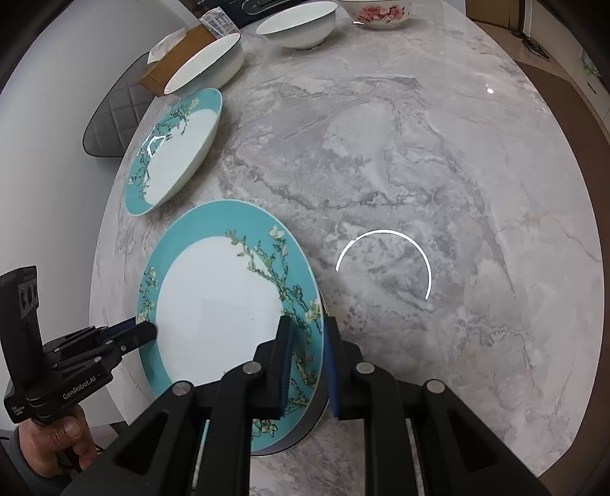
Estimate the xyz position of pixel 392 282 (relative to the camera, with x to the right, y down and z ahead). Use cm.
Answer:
(6.0, 1.2, 15.4)

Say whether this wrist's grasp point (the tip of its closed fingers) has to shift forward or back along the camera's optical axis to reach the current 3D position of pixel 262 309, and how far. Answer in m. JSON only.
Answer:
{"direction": "forward", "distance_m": 0.042}

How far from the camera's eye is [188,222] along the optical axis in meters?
0.201

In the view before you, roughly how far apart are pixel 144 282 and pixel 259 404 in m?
0.210

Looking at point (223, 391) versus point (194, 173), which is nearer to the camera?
point (223, 391)

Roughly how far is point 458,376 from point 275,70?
412 millimetres

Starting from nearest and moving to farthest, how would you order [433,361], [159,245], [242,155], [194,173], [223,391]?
[223,391] < [433,361] < [159,245] < [242,155] < [194,173]

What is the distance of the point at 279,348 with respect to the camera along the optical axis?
10.0 cm

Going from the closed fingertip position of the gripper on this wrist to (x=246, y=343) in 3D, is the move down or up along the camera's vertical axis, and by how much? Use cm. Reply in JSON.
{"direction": "down", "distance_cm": 2.4}

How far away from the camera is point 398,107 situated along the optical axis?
17.4 cm

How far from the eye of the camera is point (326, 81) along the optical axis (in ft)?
0.697

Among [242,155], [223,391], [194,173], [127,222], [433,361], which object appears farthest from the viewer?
[127,222]

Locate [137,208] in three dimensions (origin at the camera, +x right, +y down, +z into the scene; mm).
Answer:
(-238, -80, 263)

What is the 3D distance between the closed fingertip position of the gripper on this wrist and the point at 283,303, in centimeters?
3.6

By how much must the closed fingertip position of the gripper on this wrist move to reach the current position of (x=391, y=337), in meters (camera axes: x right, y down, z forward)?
(0.058, 0.013, 0.018)

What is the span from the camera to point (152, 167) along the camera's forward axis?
0.306 m

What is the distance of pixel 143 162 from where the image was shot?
0.995 feet

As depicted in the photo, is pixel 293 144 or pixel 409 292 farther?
pixel 293 144

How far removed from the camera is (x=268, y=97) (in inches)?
9.47

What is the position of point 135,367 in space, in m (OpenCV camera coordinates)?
(-0.246, 0.149, 0.250)

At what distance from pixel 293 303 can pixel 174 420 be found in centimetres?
10.6

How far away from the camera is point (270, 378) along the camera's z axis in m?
0.081

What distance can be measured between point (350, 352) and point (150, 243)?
11.76 inches

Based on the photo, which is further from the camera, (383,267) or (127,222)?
(127,222)

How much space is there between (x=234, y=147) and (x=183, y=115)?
17.1 cm

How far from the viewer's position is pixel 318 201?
18.6 centimetres

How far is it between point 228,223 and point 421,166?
0.546 ft
